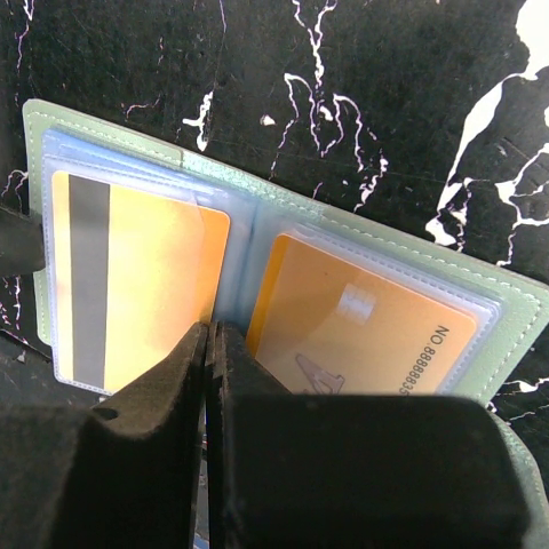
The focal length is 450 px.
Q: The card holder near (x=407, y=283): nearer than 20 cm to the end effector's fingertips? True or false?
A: true
